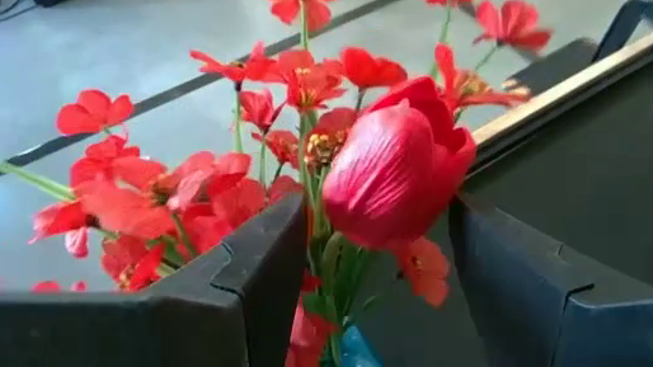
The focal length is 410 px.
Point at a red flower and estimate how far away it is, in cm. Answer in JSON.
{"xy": [407, 156], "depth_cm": 9.6}
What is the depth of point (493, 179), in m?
0.467
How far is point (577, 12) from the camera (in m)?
1.995
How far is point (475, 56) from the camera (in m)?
1.842
